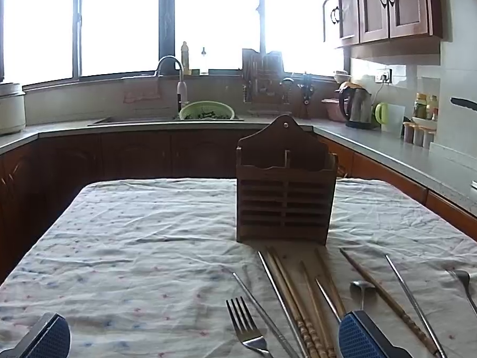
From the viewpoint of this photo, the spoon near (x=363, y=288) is 35.5 cm away.
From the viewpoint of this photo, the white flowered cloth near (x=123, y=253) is 45.1 cm away.
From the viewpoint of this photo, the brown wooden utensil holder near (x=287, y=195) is 45.8 cm away.
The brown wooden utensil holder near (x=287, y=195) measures 14.5 cm across.
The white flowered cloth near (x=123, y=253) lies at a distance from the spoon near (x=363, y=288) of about 32.2 cm.
